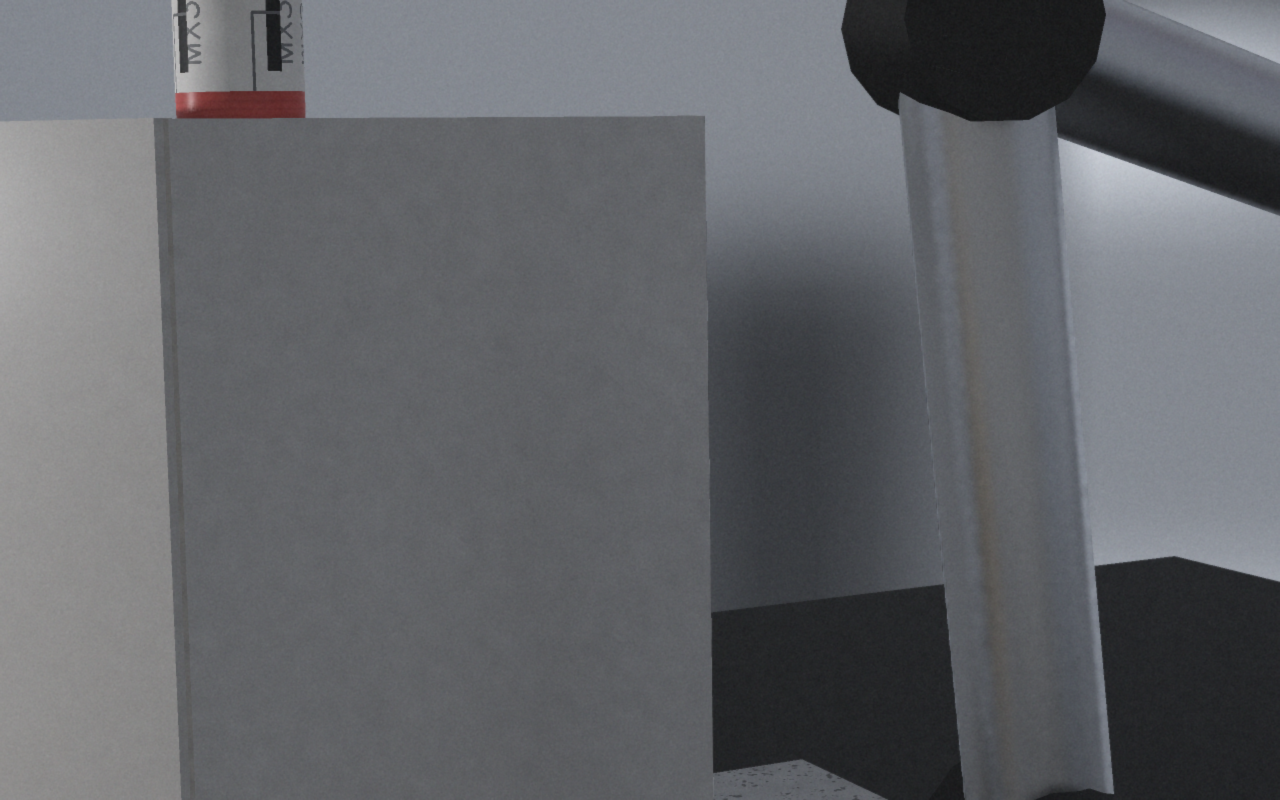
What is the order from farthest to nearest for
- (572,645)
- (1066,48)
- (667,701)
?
(667,701) > (572,645) > (1066,48)

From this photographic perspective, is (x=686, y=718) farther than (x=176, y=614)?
Yes

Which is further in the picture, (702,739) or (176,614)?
(702,739)

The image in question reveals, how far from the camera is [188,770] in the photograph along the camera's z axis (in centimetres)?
112.2

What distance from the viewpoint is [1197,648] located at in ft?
20.016

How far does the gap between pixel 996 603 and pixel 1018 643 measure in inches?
0.89

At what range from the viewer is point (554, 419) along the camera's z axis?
137.1cm

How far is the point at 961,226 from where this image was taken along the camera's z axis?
1091mm

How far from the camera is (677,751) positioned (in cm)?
151.3

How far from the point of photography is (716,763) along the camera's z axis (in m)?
5.067

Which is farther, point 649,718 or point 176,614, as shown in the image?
point 649,718

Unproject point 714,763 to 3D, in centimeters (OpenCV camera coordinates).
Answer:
(16.6, 81.1, 506.7)

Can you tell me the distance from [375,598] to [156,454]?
18.0cm

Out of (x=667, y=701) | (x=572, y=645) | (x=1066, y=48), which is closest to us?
(x=1066, y=48)

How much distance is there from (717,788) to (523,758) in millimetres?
474

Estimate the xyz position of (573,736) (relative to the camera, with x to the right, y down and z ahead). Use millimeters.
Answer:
(-41, 208, 1406)

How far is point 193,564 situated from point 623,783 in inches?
17.15

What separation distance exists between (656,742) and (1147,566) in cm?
598.2

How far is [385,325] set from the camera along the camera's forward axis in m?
1.229

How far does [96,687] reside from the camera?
114.2 centimetres

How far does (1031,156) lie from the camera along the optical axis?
108.9 cm

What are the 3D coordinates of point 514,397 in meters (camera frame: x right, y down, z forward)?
(-0.074, -0.001, 1.335)

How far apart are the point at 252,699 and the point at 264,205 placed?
25.0 cm
